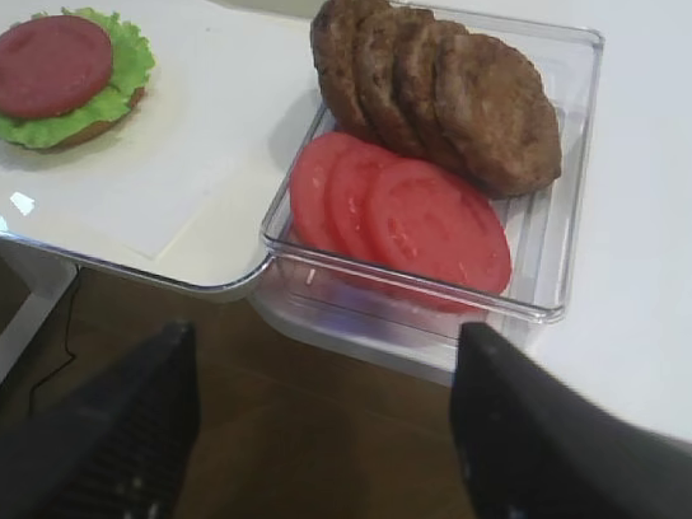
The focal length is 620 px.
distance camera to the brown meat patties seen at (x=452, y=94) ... 30.0 cm
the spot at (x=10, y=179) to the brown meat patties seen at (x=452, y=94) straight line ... 25.2 cm
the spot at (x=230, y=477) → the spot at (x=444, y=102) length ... 89.4 cm
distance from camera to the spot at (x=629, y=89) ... 38.8 cm
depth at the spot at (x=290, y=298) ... 30.8 cm
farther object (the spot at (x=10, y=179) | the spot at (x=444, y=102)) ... the spot at (x=10, y=179)
